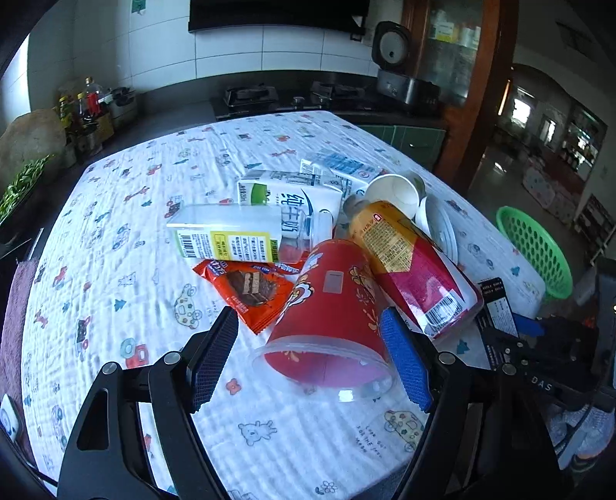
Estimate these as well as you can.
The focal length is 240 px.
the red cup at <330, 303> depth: 13.7 cm
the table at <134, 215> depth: 29.1 cm
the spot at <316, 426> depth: 14.3 cm
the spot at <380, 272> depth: 19.7 cm
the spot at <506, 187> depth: 242.2 cm
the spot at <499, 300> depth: 19.5 cm
